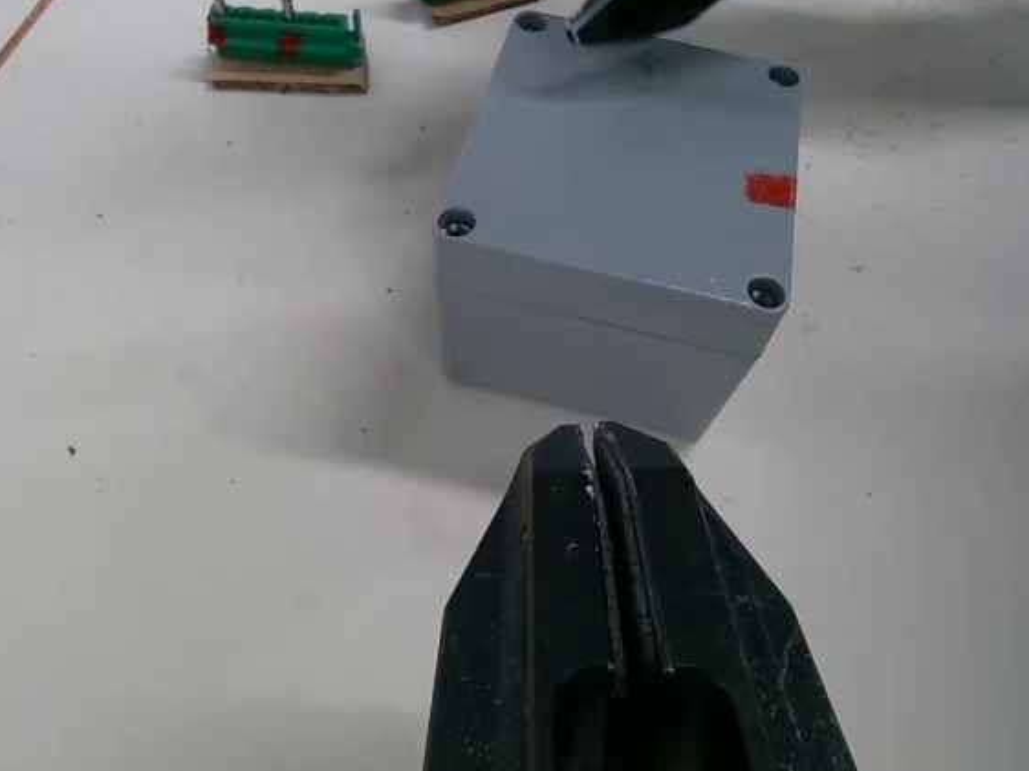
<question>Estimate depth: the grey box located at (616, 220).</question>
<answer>14.3 centimetres</answer>
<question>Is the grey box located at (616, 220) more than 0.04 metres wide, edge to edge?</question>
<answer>yes</answer>
